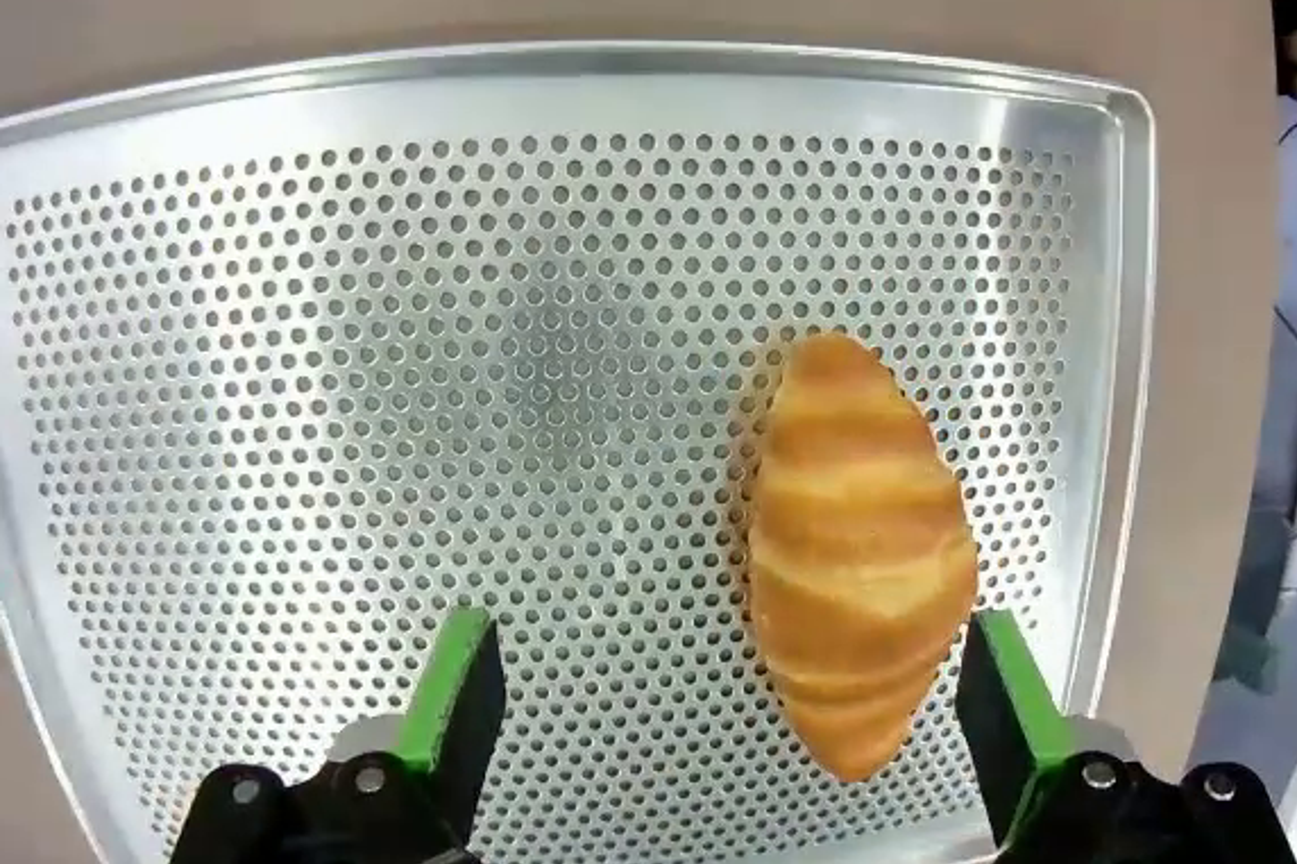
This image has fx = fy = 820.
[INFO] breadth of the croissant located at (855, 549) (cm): 7
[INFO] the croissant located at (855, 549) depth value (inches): 8
